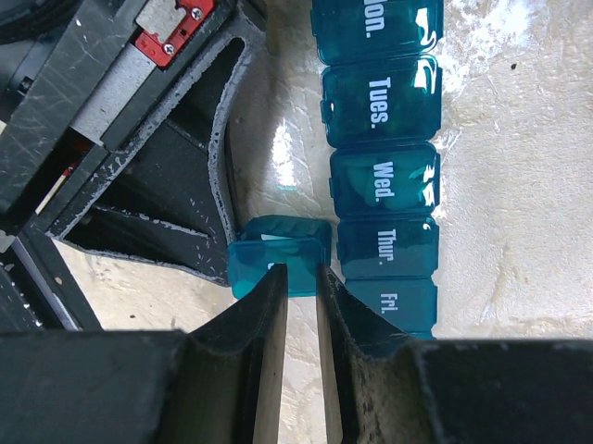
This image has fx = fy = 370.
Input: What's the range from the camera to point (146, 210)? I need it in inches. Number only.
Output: 5.3
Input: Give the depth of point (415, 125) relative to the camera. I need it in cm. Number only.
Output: 12.6
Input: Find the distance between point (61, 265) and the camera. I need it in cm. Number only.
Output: 22.8
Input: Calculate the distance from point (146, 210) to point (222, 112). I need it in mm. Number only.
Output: 55
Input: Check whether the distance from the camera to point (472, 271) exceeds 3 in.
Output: yes
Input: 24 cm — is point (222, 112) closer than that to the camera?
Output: yes
